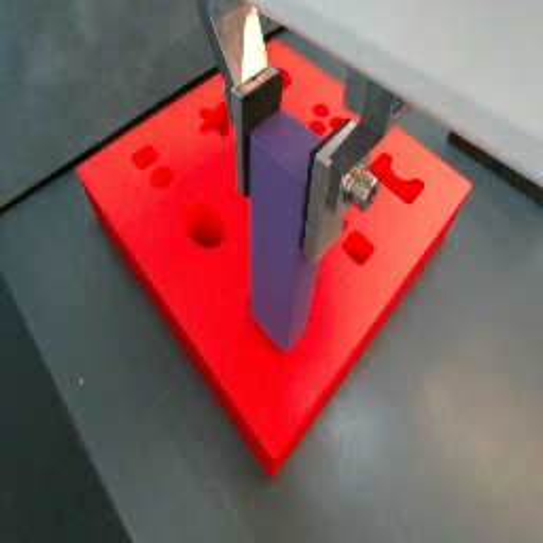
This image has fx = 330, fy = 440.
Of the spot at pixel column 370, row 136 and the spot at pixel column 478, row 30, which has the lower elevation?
spot at pixel column 370, row 136

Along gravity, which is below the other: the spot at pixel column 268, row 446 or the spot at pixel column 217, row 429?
spot at pixel column 217, row 429

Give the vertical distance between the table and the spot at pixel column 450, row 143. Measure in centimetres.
0.0

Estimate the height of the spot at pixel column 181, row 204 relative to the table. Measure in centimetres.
4.8

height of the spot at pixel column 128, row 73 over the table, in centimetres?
3.2

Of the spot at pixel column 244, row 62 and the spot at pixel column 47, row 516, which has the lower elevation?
spot at pixel column 47, row 516

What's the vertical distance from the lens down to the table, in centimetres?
23.2

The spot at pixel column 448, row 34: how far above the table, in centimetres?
20.2

